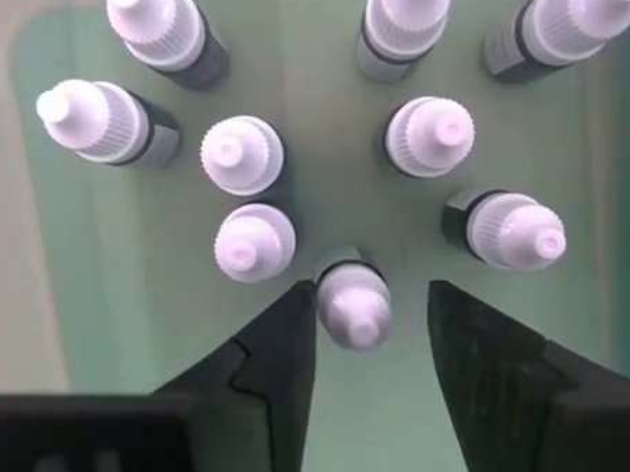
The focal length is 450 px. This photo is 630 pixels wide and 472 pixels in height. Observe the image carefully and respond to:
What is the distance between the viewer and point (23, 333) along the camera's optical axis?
0.143 meters

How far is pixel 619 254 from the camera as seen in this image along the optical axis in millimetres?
134

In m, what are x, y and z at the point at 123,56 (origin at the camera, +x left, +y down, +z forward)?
(0.056, -0.052, 0.131)

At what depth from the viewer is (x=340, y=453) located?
145 millimetres

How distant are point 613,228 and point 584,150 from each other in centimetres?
2.5

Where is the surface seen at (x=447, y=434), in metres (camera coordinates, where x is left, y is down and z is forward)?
(-0.042, 0.063, 0.144)

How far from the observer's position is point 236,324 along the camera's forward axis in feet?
0.463

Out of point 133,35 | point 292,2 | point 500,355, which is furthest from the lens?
point 292,2

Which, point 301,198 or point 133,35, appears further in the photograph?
point 301,198

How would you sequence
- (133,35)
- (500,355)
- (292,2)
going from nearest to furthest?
(500,355), (133,35), (292,2)

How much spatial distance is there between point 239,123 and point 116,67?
6.3 centimetres

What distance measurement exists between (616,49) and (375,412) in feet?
0.423

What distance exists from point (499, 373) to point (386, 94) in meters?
0.088

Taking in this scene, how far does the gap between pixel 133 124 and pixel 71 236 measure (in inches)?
2.23

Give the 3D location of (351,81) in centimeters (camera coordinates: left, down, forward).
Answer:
(-1.1, -4.5, 13.1)

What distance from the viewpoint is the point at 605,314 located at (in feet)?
0.446

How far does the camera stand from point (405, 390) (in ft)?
0.466

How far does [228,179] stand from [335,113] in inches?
2.00

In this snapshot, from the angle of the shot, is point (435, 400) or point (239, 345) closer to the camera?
point (239, 345)

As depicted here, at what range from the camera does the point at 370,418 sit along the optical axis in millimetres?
144

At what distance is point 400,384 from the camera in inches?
5.58

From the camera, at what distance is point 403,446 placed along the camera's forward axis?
0.474 feet

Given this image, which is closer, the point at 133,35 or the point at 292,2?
the point at 133,35
